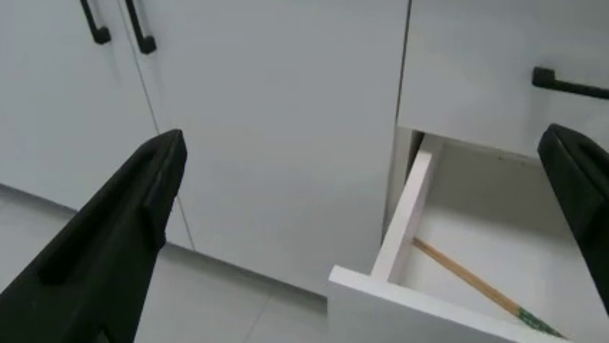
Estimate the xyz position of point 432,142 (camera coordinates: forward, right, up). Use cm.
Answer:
(59.3, 16.6, 3.7)

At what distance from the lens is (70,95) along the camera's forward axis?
79.0 cm

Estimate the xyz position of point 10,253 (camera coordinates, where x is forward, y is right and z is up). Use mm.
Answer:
(1077, -652, -184)

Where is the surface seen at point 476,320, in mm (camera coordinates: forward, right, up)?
(381, 145, -126)

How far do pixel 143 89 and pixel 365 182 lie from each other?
1.175ft

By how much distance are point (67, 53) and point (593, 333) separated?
0.83 metres

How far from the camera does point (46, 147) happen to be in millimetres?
923

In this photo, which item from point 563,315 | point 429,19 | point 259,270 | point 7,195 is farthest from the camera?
point 7,195

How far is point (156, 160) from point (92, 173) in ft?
2.87

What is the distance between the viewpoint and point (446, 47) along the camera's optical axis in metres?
0.49

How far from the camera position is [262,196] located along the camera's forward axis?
75.3 cm

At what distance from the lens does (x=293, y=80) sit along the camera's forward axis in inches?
23.28

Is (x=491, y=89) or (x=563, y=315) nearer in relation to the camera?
(x=491, y=89)

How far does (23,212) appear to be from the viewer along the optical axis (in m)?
1.15

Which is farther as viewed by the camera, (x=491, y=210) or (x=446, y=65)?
(x=491, y=210)

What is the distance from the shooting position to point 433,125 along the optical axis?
1.810ft

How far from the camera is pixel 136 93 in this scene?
724 millimetres

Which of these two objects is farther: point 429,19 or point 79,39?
point 79,39

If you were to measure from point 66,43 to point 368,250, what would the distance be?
55.6 centimetres

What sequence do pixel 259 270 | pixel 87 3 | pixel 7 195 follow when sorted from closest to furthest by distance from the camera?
pixel 87 3
pixel 259 270
pixel 7 195

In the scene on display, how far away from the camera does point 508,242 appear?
651mm

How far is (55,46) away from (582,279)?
832mm

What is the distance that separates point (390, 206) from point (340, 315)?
26.2 centimetres
